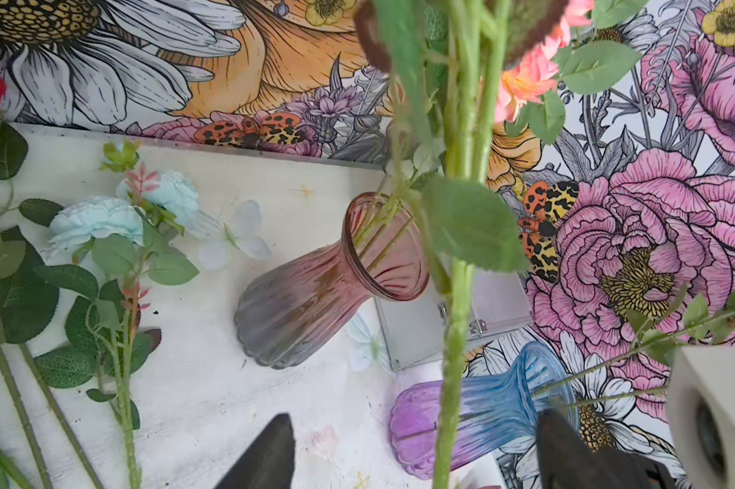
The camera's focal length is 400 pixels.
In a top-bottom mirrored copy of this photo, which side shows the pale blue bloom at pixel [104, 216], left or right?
Left

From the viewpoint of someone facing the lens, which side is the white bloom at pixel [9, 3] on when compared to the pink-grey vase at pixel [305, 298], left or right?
Right

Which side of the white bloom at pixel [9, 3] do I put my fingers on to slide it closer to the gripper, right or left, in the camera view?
Left

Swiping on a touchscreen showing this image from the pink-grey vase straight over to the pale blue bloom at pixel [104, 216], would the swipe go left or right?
Left

